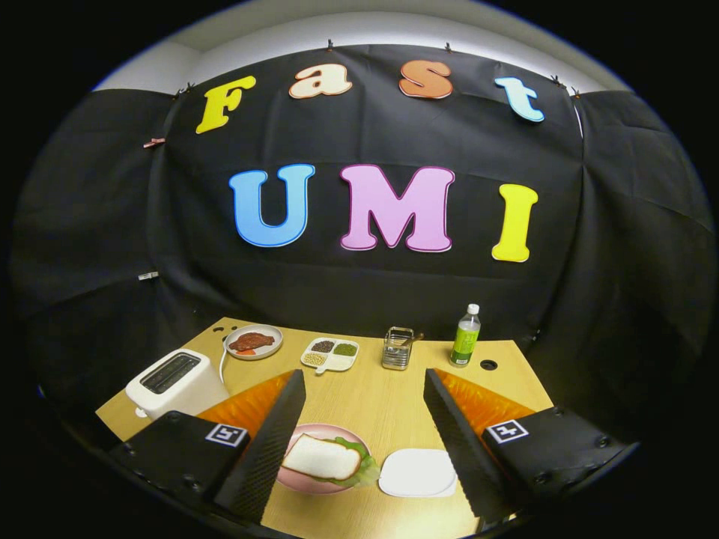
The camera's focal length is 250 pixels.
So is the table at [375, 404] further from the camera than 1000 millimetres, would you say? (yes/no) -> no
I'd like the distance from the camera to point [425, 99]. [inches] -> Depth: 24.0 inches.
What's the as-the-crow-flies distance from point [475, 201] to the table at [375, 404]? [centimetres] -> Just about 71.9 centimetres.
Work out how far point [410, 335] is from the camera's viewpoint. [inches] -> Maybe 27.4 inches.
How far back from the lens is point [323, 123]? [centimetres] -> 67.8 centimetres, roughly.
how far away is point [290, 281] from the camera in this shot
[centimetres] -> That's 85.2 centimetres.
